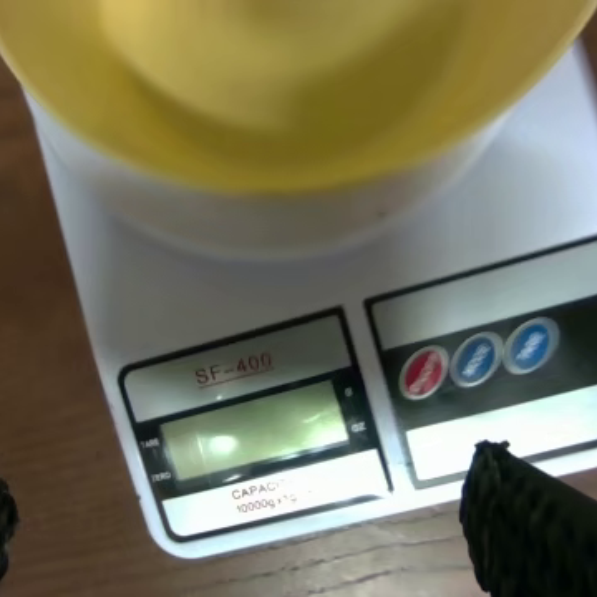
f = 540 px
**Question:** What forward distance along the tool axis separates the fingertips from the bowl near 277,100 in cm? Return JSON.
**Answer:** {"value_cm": 7.1}

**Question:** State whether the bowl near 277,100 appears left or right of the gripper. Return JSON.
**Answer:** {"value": "right"}

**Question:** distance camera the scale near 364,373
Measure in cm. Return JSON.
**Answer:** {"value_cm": 14.9}

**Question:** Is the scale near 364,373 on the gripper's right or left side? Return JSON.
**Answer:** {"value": "right"}

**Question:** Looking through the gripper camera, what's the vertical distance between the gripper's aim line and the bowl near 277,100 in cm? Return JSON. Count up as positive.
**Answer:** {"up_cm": 5.8}

